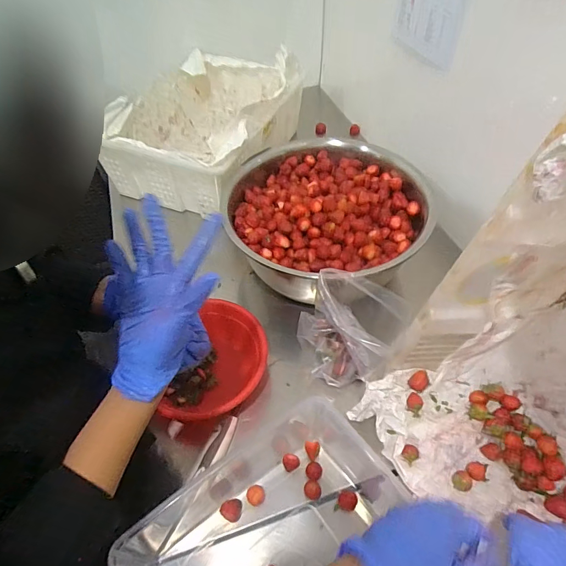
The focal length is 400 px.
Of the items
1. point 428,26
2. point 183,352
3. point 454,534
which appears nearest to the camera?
point 454,534

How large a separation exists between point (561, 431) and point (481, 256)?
0.28 m

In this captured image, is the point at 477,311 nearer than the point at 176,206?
Yes

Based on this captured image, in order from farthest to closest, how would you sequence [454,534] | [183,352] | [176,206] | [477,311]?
[176,206] > [477,311] > [183,352] > [454,534]

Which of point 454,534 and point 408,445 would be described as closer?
point 454,534

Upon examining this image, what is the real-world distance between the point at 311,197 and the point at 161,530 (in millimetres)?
555

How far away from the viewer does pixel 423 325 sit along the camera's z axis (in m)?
0.52

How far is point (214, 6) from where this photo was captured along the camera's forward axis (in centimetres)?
111.4

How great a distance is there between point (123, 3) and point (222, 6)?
0.31 m

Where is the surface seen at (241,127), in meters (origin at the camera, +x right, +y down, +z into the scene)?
(-0.085, -0.318, 0.811)

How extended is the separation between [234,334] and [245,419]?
0.14m

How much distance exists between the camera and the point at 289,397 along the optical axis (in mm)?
632

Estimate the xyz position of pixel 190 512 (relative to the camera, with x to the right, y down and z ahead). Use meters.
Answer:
(-0.121, 0.303, 0.525)

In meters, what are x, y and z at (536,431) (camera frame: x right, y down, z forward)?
(0.342, 0.200, 0.537)

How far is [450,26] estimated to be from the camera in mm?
696

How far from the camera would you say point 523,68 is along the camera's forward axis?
0.58 m

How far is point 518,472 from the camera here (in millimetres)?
526

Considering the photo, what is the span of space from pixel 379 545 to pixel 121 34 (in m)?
1.10

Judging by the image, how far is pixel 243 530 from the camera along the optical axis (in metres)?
0.51

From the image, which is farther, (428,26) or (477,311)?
(428,26)

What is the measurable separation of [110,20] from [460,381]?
3.421 feet

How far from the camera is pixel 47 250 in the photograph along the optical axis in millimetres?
427

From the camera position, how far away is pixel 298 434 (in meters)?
0.59
